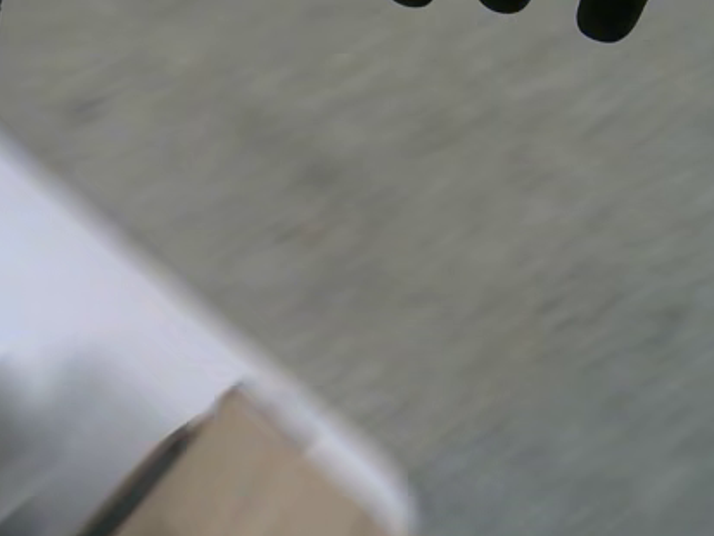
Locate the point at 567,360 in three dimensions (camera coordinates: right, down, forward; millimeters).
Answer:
(172, 76, 581)

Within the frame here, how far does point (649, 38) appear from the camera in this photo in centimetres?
52.1

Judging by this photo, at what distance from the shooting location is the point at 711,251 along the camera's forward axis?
1.817 feet

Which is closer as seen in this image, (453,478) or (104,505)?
(104,505)

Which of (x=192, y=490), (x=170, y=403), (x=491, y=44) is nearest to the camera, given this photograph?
(x=192, y=490)

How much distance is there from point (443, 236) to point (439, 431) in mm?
174

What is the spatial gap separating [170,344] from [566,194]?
324 millimetres

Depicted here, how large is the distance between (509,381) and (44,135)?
0.443m

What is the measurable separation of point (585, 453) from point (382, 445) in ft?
0.559

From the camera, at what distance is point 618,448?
23.57 inches

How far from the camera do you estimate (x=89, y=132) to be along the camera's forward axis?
550mm

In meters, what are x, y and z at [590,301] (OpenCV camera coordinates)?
(0.186, 0.027, 0.568)

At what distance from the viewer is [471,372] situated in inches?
23.20

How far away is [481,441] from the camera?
60.6cm

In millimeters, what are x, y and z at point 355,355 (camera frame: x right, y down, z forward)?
(-2, 74, 590)

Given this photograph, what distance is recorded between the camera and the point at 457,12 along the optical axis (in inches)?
20.50

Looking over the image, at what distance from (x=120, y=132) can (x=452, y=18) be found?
282 mm

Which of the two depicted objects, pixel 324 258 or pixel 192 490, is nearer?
pixel 192 490

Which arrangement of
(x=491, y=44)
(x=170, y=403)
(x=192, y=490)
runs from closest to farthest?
1. (x=192, y=490)
2. (x=170, y=403)
3. (x=491, y=44)

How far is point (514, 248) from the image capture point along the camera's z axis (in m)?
0.559

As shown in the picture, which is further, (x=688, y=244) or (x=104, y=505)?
(x=688, y=244)

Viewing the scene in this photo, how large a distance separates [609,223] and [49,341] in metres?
0.419

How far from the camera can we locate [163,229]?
56.6 cm
